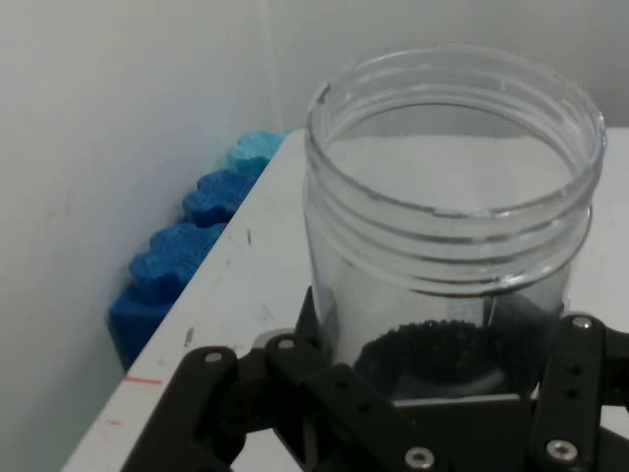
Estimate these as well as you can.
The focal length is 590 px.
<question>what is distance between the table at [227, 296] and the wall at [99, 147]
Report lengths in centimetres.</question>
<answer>24.4 cm.</answer>
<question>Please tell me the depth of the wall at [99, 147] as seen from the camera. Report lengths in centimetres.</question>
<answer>65.1 cm.</answer>
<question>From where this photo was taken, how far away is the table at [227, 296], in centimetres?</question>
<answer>53.7 cm.</answer>
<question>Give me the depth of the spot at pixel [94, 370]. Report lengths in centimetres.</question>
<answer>65.9 cm.</answer>
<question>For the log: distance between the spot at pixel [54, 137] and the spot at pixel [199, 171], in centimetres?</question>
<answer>28.6 cm.</answer>
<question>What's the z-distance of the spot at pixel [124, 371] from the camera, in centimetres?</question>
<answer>71.5 cm.</answer>
